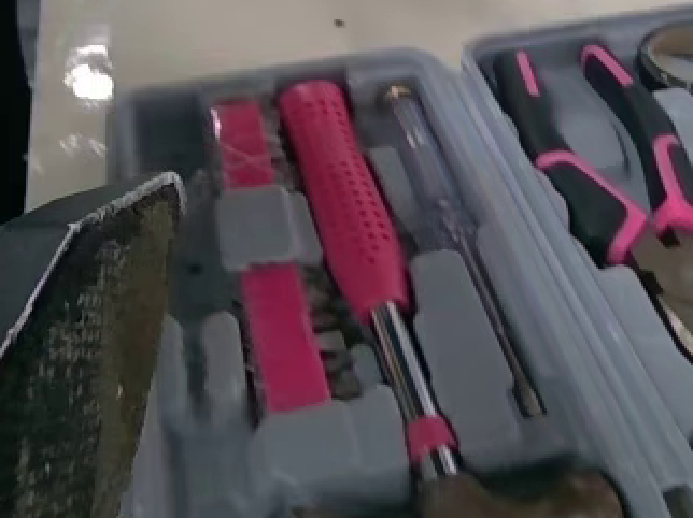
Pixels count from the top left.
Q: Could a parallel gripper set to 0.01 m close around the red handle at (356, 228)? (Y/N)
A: N
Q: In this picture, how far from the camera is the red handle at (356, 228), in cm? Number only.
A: 24.8
